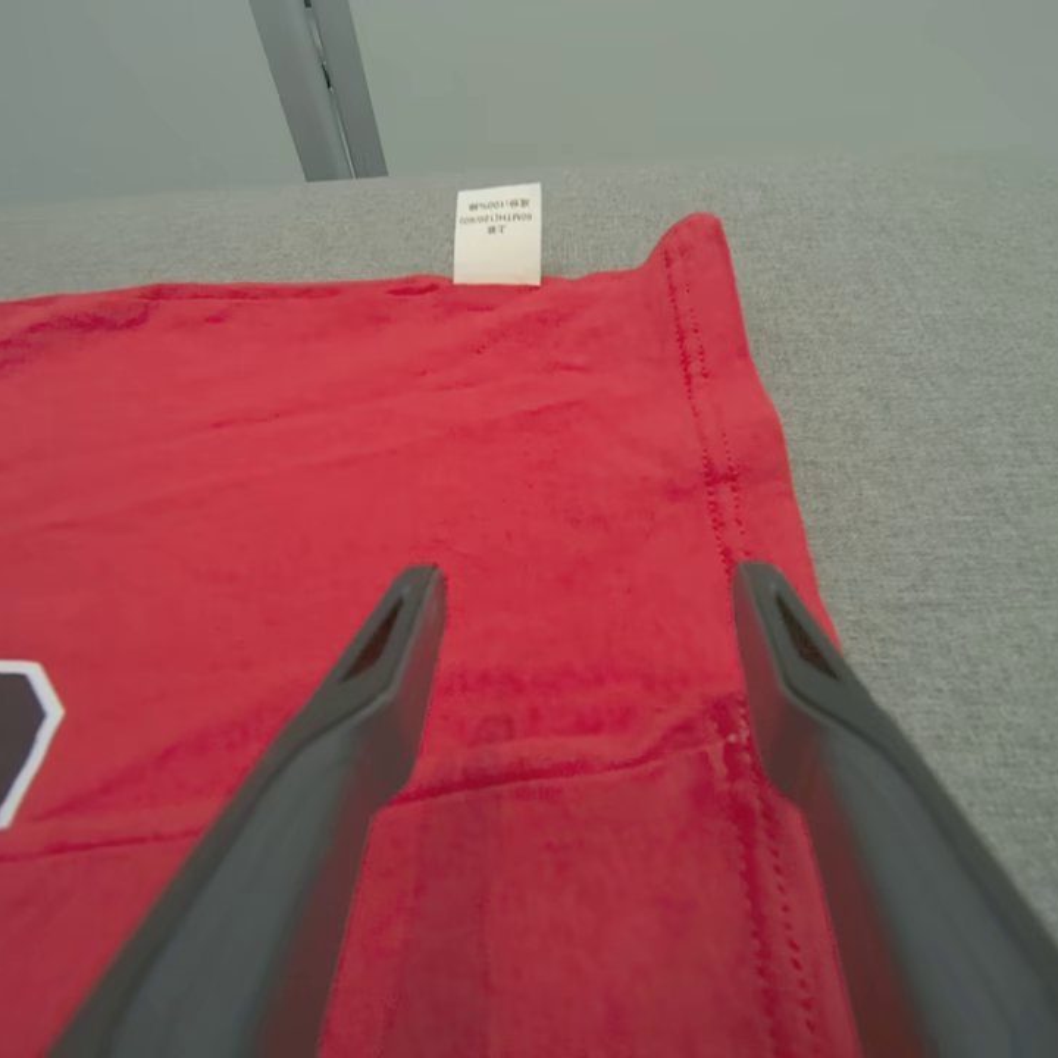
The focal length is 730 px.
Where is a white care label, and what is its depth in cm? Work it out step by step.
Pixel: (498, 232)
Endpoints: (454, 233), (541, 233)
Span in pixels = 541 - 454 = 87 px
Actual span ≈ 2.6 cm
Distance from the camera = focal length · actual span / span in pixels = 730 · 2.6 / 87 = 21.8 cm
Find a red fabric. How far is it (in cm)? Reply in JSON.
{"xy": [282, 428], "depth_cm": 18.4}
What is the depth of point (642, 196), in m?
0.290
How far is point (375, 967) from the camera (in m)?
0.107
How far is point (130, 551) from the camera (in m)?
0.161
